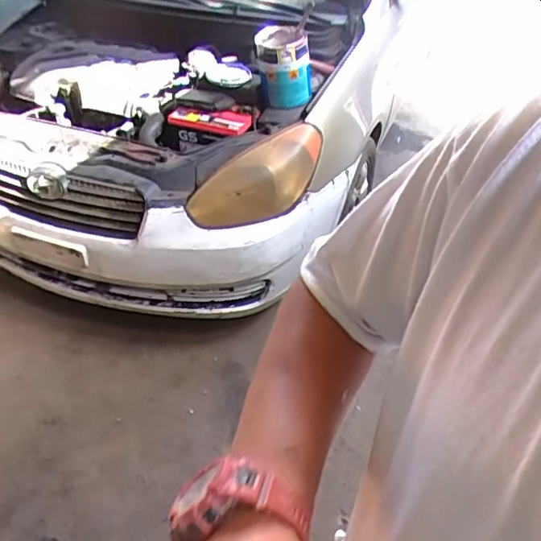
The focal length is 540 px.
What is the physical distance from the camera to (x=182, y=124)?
1.826m

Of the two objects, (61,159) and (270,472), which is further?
(61,159)

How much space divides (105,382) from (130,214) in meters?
0.634

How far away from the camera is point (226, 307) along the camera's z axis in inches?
71.93

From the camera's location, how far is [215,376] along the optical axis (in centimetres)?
192.9

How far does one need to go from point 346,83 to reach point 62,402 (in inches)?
56.84

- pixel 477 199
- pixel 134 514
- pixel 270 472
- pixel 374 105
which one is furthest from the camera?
pixel 374 105

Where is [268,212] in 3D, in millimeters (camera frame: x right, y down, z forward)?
(-6, -174, 1649)

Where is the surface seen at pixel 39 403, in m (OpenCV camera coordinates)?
(-0.761, 0.438, 1.792)

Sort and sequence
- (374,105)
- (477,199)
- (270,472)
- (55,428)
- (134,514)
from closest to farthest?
(477,199) → (270,472) → (134,514) → (55,428) → (374,105)

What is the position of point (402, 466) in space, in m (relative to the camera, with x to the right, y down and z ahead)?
(0.078, 0.115, 0.320)

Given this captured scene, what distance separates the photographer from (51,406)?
178.7 centimetres

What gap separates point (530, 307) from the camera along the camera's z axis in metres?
0.254

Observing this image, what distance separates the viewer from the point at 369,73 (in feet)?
6.672

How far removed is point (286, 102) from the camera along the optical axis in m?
1.723

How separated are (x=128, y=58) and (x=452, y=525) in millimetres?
2135

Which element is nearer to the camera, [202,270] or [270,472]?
[270,472]

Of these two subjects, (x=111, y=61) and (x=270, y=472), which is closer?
(x=270, y=472)

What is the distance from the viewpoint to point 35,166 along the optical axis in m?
1.710

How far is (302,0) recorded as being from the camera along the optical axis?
6.901ft

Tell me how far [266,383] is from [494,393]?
7.05 inches

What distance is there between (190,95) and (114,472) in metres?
1.240

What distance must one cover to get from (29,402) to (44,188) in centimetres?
70.4
